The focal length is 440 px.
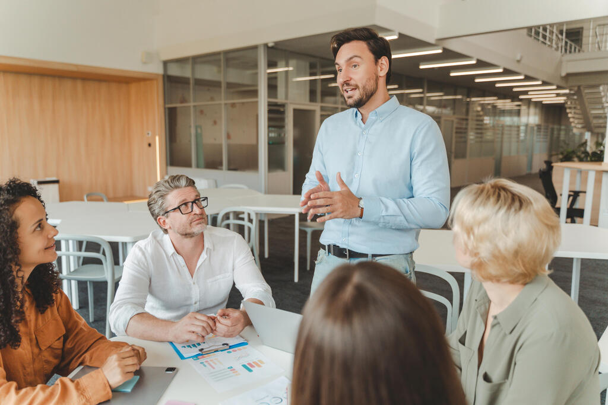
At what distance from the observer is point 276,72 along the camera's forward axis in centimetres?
781

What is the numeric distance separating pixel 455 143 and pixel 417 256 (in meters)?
11.1

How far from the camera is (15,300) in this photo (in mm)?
1249

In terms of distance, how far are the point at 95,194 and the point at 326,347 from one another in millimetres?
5907

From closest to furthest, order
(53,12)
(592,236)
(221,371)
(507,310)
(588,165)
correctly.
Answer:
1. (507,310)
2. (221,371)
3. (592,236)
4. (588,165)
5. (53,12)

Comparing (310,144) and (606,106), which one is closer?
(310,144)

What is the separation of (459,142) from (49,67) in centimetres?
1055

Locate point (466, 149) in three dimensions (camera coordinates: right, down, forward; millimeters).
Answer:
(4984, -1634, 13492)

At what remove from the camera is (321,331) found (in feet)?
1.65

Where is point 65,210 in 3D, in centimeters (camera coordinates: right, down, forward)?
(-240, 8, 445)

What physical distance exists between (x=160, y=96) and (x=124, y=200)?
7.60 feet

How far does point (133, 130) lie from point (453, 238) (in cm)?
968

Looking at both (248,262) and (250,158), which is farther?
(250,158)

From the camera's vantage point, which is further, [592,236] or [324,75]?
[324,75]

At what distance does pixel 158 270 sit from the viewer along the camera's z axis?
1875 millimetres

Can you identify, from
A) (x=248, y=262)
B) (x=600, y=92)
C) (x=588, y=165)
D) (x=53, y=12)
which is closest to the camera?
(x=248, y=262)

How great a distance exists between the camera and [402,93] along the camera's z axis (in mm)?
10719

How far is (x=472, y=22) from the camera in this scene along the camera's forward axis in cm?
716

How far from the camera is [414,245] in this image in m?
1.72

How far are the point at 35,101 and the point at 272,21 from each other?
480 centimetres

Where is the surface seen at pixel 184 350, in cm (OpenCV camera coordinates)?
(-39, 49, 145)

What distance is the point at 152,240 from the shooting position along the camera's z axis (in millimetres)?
1912

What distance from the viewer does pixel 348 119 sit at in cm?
183
